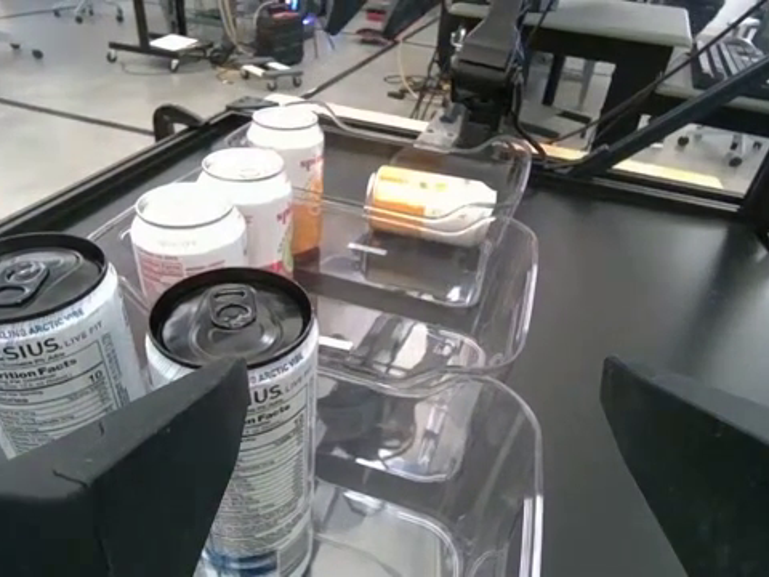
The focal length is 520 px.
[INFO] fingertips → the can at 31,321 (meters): 0.133
